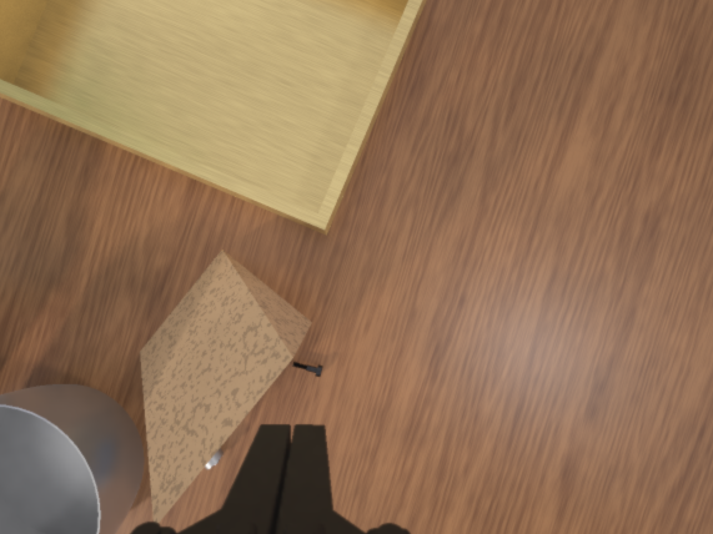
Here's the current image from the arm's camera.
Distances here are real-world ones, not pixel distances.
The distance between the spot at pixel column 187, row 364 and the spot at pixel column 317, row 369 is 8.4 centimeters.
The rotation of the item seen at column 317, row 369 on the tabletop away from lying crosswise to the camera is 15 deg.
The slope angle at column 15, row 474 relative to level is 0 deg.
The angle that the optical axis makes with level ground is 88 deg.
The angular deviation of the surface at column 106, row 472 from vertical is 1 deg.
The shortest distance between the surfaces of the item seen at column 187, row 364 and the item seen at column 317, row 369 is 0.7 centimeters.
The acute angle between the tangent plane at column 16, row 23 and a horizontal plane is 90 deg.
